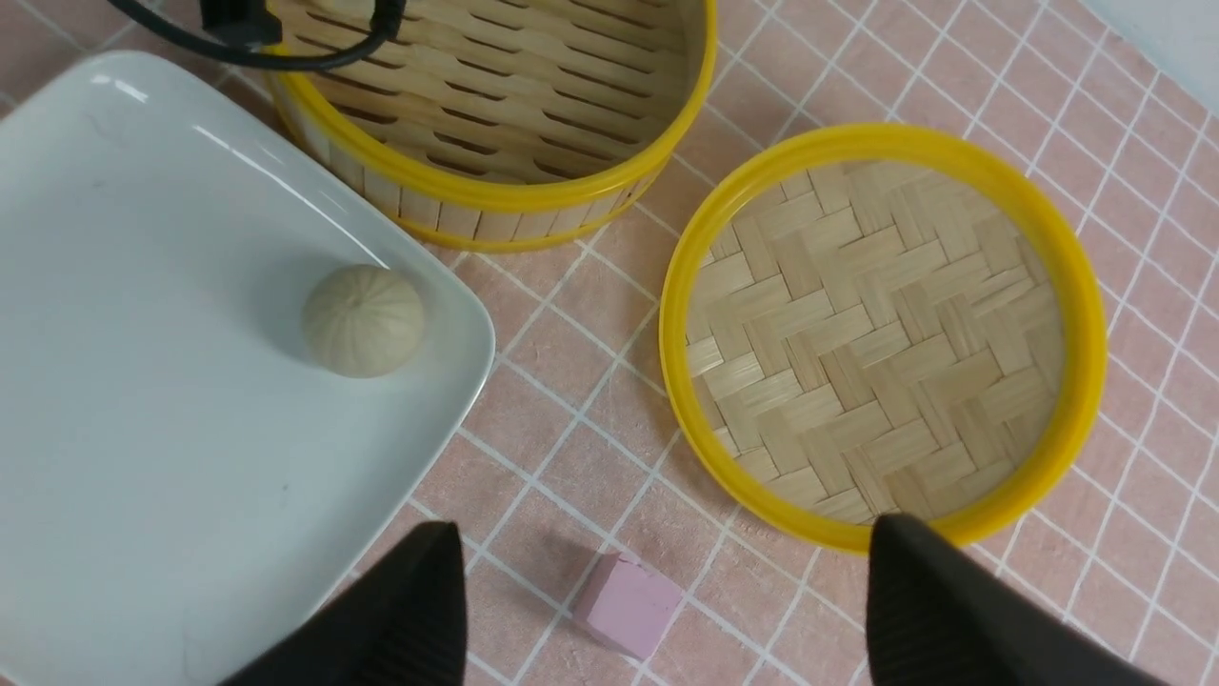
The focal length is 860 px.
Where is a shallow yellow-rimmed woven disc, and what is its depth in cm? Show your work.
Position in the image: (882, 320)
Edge pixels: (662, 355), (1102, 317)
Size in pixels = √((1102 − 662)² + (355 − 317)²) = 442 px
Actual size ≈ 22.2 cm
Depth = focal length × actual size ÷ size in pixels = 860 × 22.2 ÷ 442 = 43.2 cm
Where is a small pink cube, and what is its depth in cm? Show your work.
Position in the image: (629, 598)
Edge pixels: (585, 585), (666, 625)
Size in pixels = √((666 − 585)² + (625 − 585)²) = 90 px
Actual size ≈ 4.2 cm
Depth = focal length × actual size ÷ size in pixels = 860 × 4.2 ÷ 90 = 40.1 cm
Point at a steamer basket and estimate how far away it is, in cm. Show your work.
Position in the image: (501, 130)
Edge pixels: (288, 125), (690, 125)
Size in pixels = 690 − 288 = 402 px
Actual size ≈ 19.3 cm
Depth = focal length × actual size ÷ size in pixels = 860 × 19.3 ÷ 402 = 41.3 cm
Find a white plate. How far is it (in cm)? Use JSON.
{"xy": [213, 468], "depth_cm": 38.7}
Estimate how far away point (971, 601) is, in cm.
9.0
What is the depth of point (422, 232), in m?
0.434
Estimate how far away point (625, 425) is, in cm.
44.6
